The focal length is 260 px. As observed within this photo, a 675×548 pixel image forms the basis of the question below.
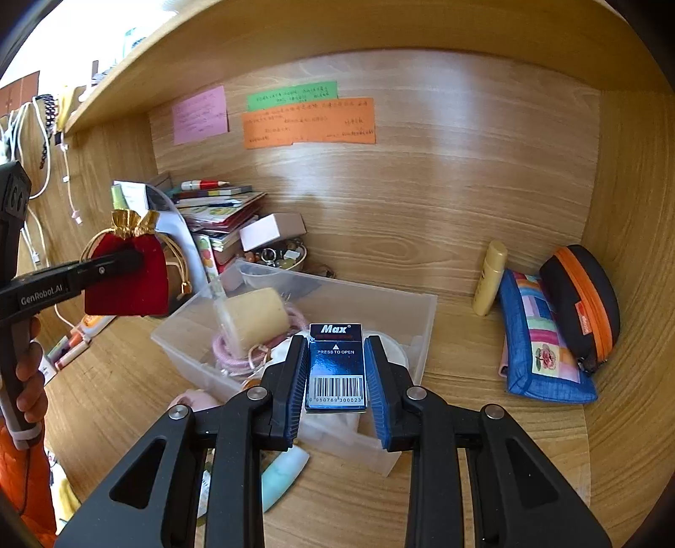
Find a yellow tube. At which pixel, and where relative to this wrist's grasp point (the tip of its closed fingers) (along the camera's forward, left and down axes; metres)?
[489, 278], offset (0.160, -0.197, -0.039)

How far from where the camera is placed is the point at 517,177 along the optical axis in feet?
0.827

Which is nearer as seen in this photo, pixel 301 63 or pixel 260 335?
pixel 260 335

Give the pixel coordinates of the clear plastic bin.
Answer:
(417, 312)

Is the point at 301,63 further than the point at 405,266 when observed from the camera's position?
No

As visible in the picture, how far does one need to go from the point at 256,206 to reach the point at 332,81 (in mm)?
226

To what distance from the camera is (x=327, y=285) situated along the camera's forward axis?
0.955 feet

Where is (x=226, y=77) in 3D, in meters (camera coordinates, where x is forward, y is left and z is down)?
(0.295, 0.169, -0.321)

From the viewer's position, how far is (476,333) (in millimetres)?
301

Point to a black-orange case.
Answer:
(581, 304)

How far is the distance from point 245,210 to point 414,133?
262mm

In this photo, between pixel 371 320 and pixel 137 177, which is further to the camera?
pixel 137 177

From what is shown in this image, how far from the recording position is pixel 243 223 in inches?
14.81

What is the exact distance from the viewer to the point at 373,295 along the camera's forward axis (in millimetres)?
273

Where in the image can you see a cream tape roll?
[257, 316]

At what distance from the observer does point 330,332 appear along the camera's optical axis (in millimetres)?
129

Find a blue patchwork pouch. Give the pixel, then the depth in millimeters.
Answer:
(539, 342), 194 millimeters

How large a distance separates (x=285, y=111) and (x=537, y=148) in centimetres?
34.4

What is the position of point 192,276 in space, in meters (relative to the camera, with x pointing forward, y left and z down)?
(0.379, 0.229, -0.006)

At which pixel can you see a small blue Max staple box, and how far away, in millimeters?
(336, 366), 110 millimeters

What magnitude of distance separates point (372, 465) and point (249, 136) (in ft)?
1.462

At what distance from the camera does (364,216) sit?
36.4cm

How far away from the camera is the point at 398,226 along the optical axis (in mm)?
353
